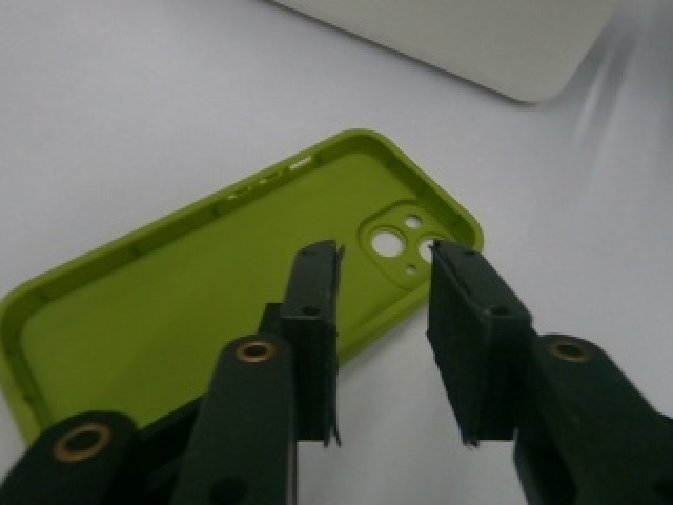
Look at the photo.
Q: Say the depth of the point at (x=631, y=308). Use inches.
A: 6.6in, roughly.
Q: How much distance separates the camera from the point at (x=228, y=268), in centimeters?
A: Its depth is about 16.2cm.
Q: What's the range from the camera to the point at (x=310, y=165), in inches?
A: It's roughly 7.4in from the lens.
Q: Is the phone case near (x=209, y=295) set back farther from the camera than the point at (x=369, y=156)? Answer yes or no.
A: No.
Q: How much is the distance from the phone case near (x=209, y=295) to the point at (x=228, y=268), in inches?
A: It's about 0.5in.
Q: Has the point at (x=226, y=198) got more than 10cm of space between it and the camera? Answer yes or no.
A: Yes.
